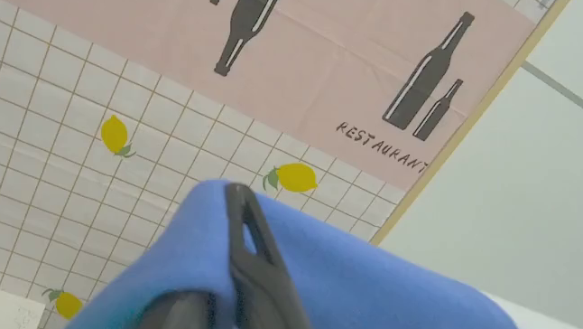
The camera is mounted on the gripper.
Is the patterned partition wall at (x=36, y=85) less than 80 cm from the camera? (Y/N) Y
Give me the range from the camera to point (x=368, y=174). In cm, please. about 73.2 cm
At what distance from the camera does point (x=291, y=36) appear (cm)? about 60.6 cm
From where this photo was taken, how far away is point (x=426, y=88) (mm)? about 690 mm
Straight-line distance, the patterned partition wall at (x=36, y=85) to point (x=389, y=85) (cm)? about 49.3 cm
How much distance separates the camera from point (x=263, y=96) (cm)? about 63.2 cm
